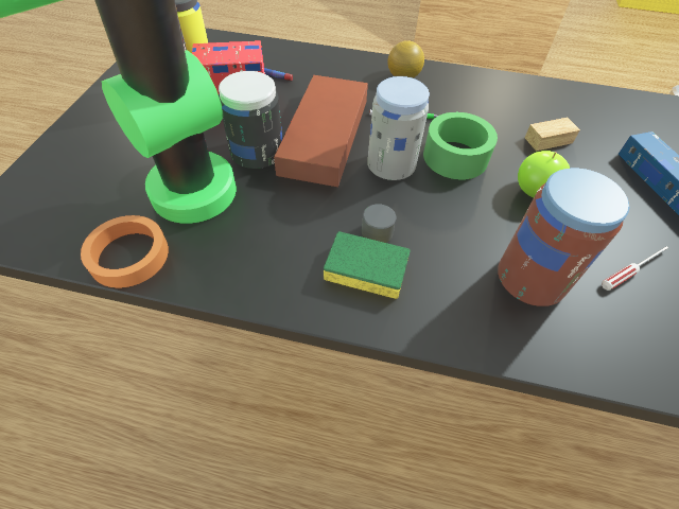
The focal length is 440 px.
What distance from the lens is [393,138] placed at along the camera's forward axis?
0.60m

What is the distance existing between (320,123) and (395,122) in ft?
0.49

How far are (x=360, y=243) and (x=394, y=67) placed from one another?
40.8cm

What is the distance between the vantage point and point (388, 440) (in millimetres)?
1066

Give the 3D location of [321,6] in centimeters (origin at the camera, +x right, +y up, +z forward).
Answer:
(-9.6, 135.6, 241.1)

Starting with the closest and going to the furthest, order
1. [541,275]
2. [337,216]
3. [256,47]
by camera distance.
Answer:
[541,275] → [337,216] → [256,47]

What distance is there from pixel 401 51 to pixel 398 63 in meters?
0.02

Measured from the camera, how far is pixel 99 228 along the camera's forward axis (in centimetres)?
56.8

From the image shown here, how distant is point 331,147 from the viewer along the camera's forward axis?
2.140 ft

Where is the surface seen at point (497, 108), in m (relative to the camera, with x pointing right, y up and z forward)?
(0.281, 0.260, 0.786)

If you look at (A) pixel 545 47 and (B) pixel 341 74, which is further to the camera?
(A) pixel 545 47

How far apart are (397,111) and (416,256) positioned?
0.19 m

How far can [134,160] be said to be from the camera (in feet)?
2.24

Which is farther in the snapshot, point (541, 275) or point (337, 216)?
point (337, 216)

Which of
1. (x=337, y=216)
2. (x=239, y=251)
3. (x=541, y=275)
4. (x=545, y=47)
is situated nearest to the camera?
(x=541, y=275)

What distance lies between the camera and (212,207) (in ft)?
1.96

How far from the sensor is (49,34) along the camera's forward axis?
85.27 inches

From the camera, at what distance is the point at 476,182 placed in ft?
2.20

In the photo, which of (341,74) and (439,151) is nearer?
(439,151)

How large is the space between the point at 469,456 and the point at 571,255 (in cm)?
76.8

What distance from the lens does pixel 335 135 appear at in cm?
67.0

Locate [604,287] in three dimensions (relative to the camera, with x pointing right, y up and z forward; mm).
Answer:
(334, -42, 555)

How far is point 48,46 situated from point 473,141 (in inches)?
89.57
